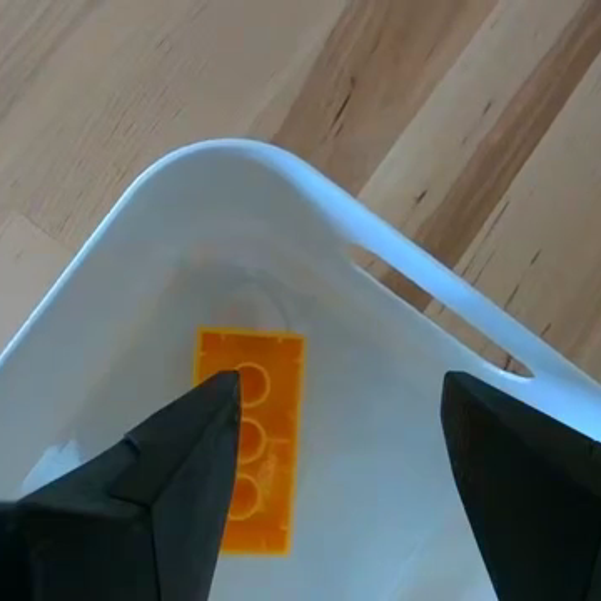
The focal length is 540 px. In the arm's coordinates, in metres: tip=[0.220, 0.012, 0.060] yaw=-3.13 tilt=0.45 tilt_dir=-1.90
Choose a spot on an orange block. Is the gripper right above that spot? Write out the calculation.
Orange block: pixel (261, 353)
Where the gripper would land: (297, 377)
Error right in the image ≈ -0.015 m
Error up in the image ≈ 0.009 m
Image right, in the arm's axes = (cos(yaw), sin(yaw)) = (cos(-3.13), sin(-3.13)) = (-1.000, -0.012)
Image up, in the arm's axes = (-sin(yaw), cos(yaw)) = (0.012, -1.000)
Move = error right × image right + error up × image up = -0.015 × (-1.000, -0.012) + 0.009 × (0.012, -1.000) = (0.015, -0.009) m
Target = tip + move = (0.220, 0.012) + (0.015, -0.009) = (0.235, 0.003) m
Distance to move = √(0.015² + (-0.009)²) = 0.017 m
Lined up (within 0.02 m)? 0.017 < 0.02, so yes
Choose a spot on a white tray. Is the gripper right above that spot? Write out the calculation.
White tray: pixel (217, 247)
Where the gripper would land: (297, 377)
Error right in the image ≈ -0.026 m
Error up in the image ≈ 0.044 m
Image right, in the arm's axes = (cos(yaw), sin(yaw)) = (cos(-3.13), sin(-3.13)) = (-1.000, -0.012)
Image up, in the arm's axes = (-sin(yaw), cos(yaw)) = (0.012, -1.000)
Move = error right × image right + error up × image up = -0.026 × (-1.000, -0.012) + 0.044 × (0.012, -1.000) = (0.027, -0.044) m
Target = tip + move = (0.220, 0.012) + (0.027, -0.044) = (0.247, -0.032) m
Distance to move = √(0.027² + (-0.044)²) = 0.052 m
Lined up (within 0.02 m)? 0.052 ≥ 0.02, so no
